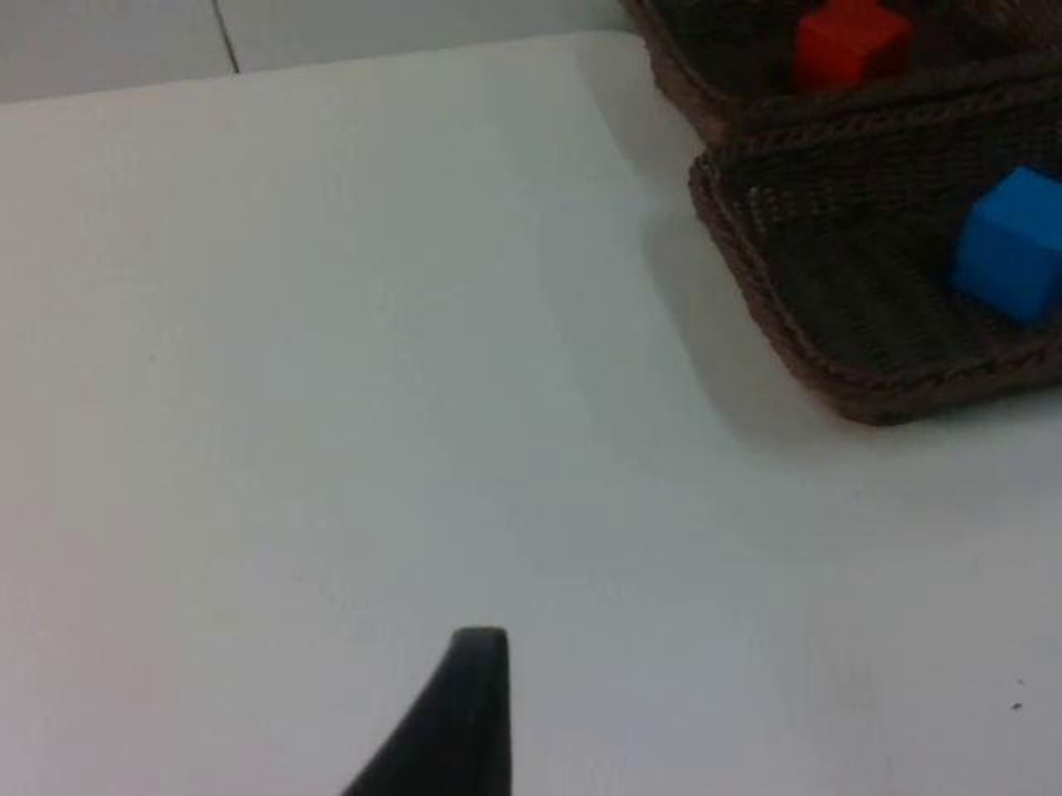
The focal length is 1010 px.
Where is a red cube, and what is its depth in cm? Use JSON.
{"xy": [853, 42], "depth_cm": 60.7}
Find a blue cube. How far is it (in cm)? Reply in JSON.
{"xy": [1008, 261], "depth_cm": 51.1}
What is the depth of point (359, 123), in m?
0.693
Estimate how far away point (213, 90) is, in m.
0.722
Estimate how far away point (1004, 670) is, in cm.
42.2
